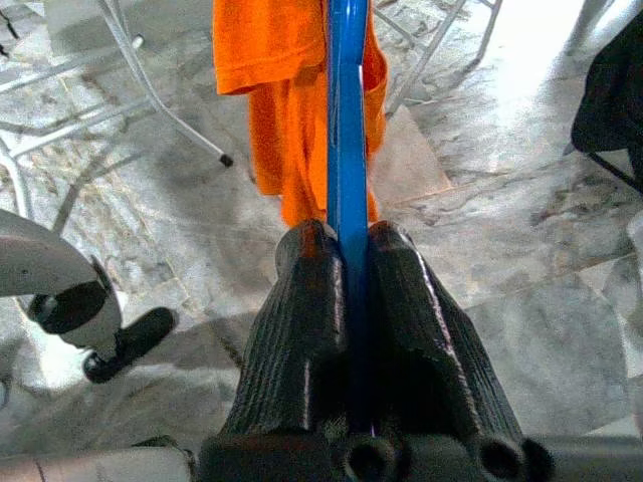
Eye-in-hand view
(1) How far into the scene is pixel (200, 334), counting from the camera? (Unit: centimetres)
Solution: 82.5
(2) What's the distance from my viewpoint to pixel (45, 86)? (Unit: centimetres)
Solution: 111.9
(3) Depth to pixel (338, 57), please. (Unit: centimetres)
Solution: 11.0
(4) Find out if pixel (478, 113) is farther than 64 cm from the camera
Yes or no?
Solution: yes
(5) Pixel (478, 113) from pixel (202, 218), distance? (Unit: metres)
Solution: 0.792
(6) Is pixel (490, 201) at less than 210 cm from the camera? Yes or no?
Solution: yes
